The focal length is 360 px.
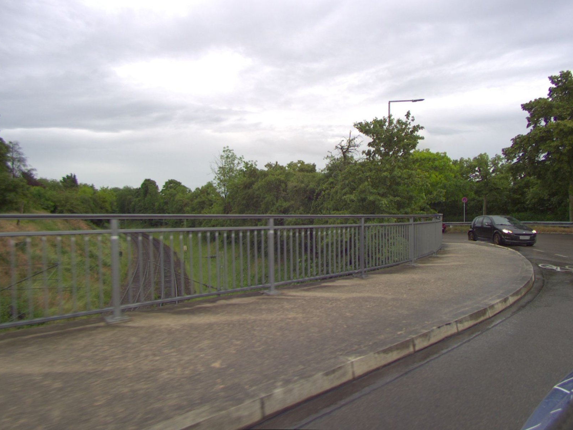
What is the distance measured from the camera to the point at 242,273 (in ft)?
116

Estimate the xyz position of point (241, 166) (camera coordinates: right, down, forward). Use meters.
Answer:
(-6.71, -6.90, 52.10)

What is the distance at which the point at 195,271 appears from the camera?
51182 mm

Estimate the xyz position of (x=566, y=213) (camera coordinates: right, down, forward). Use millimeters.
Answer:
(22211, -100, 28598)

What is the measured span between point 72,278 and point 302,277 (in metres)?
28.6

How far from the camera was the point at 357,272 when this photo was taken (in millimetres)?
16919

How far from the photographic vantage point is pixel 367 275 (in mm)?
14998

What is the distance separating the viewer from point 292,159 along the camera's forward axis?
67.5m

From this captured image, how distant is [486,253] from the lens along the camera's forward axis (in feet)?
36.7

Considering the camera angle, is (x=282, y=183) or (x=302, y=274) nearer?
(x=302, y=274)

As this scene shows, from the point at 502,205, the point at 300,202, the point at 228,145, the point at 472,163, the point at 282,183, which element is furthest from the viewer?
the point at 228,145

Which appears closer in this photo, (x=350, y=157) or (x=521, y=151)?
(x=350, y=157)

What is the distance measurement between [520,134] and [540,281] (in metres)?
22.8

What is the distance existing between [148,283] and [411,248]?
4218 centimetres

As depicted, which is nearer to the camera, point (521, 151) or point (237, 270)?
point (521, 151)

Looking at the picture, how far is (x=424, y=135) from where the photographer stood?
1675 cm

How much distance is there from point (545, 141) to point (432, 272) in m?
23.3

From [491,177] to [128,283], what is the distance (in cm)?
4227

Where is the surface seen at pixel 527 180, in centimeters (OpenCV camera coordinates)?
(2211, -308, 3299)

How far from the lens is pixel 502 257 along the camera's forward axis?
411 inches

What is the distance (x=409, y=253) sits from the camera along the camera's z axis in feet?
28.1

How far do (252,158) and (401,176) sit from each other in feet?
122

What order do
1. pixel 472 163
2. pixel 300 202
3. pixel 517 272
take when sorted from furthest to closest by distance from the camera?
pixel 472 163 → pixel 300 202 → pixel 517 272
